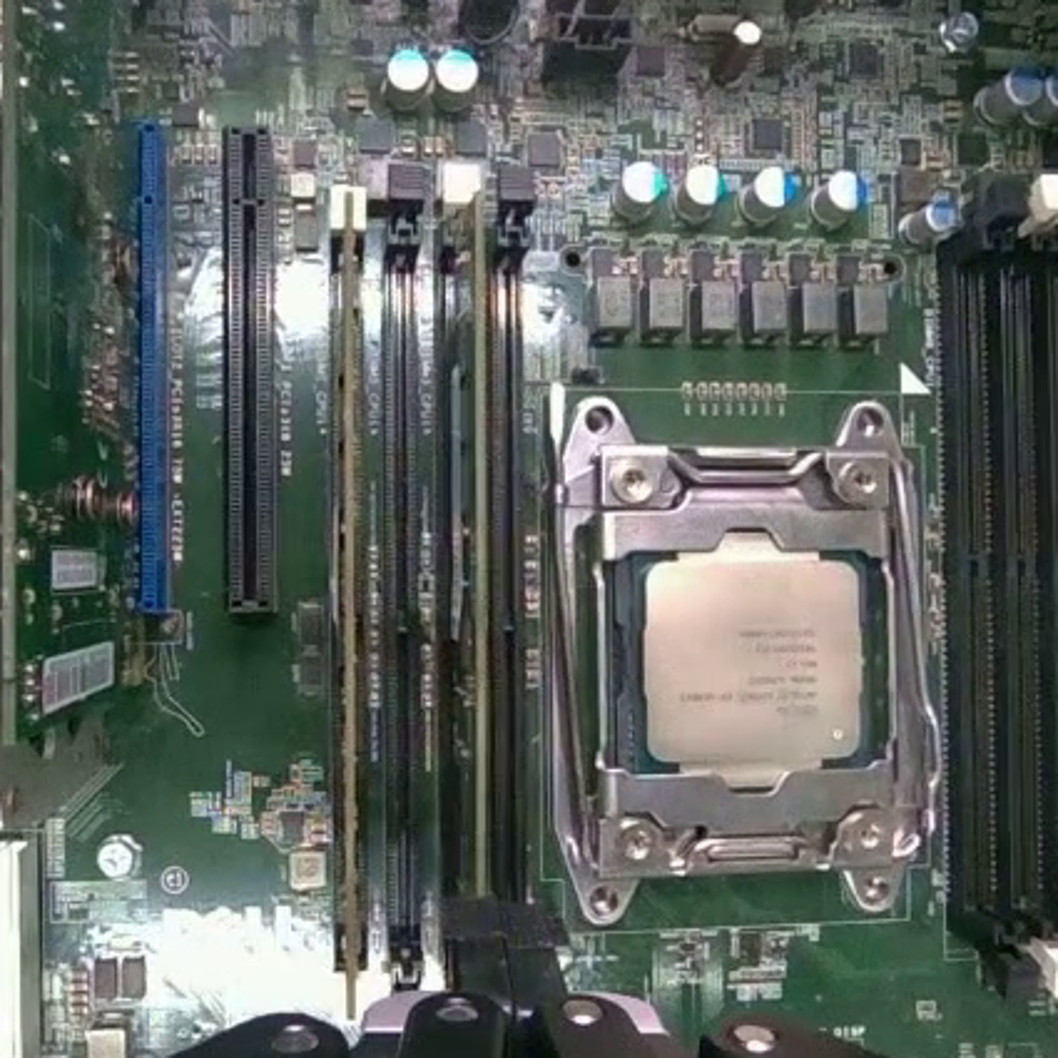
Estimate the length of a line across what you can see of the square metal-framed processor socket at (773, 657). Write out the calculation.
Real size ≈ 7.6 cm
Edges: (551, 657), (924, 657)
Size in pixels = 924 - 551 = 373 px
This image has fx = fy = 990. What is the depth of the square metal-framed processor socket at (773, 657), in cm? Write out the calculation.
Distance = focal length × real size / size in pixels = 990 × 7.6 / 373 = 20.2 cm
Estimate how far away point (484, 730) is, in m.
0.189
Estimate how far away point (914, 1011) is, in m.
0.199
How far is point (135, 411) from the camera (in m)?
0.173
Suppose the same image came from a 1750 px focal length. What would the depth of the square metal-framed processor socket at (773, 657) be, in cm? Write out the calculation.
Distance = focal length × real size / size in pixels = 1750 × 7.6 / 373 = 35.7 cm
